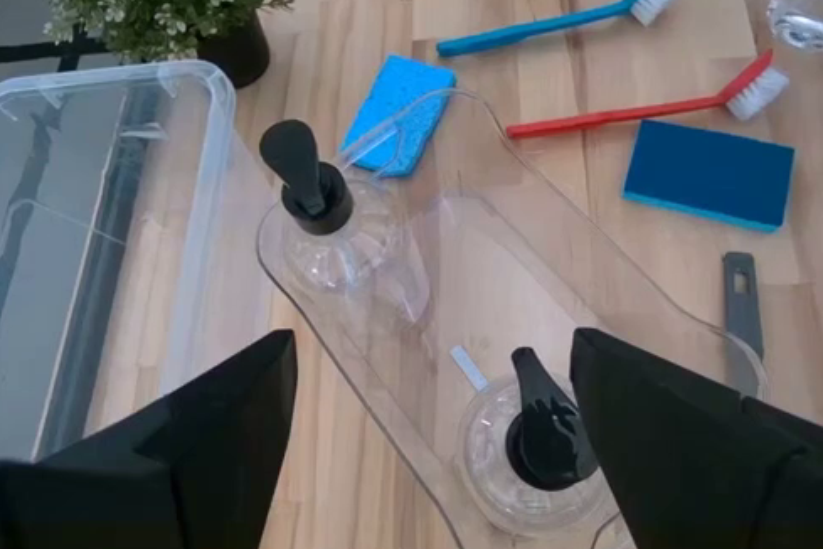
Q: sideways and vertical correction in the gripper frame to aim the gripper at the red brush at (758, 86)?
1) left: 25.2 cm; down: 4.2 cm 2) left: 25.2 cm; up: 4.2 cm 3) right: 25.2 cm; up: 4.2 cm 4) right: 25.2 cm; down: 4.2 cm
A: 3
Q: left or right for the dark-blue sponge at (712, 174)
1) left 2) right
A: 2
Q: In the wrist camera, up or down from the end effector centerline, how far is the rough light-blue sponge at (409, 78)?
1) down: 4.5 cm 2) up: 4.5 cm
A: 2
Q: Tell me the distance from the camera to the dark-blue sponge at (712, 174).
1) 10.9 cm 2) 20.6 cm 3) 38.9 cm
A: 3
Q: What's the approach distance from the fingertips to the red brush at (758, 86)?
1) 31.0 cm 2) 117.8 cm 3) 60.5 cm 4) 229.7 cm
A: 1
